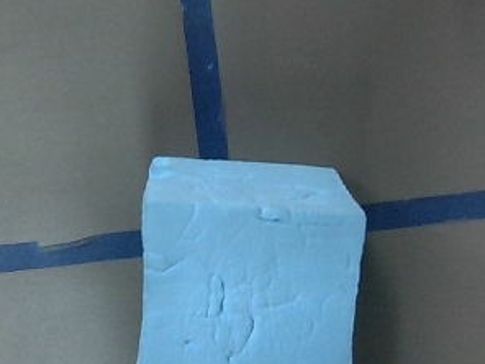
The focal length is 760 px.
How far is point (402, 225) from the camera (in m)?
0.254
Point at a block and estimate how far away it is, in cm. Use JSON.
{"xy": [251, 243], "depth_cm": 19.8}
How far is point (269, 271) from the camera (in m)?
0.198
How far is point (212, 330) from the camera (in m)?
0.201
